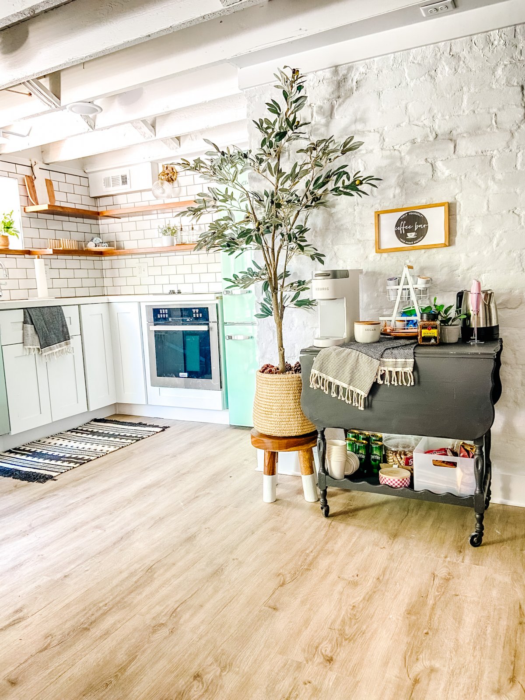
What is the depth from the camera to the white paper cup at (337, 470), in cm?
256.8
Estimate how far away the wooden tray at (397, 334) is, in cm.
243.9
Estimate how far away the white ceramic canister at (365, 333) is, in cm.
243.6
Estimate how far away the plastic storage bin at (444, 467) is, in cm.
233.2
